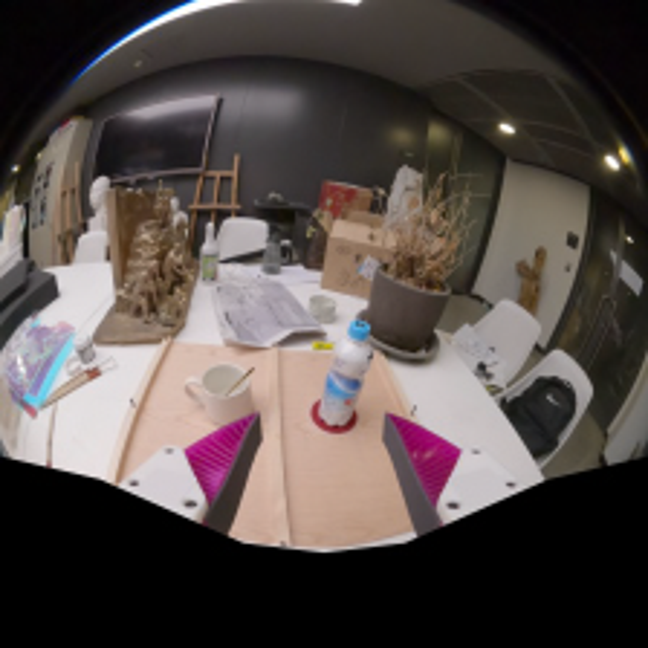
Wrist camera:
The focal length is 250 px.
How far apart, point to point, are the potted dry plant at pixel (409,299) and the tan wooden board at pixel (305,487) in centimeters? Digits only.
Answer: 47.8
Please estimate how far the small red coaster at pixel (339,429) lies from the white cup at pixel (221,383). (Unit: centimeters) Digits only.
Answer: 23.6
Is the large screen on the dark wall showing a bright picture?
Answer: No, the screen is dark.
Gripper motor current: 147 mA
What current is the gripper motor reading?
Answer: The gripper motor current reads 147 mA.
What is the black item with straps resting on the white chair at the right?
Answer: It looks like a black backpack.
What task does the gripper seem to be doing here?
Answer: It seems to be placing a bottle on a red coaster or picking it up from there.
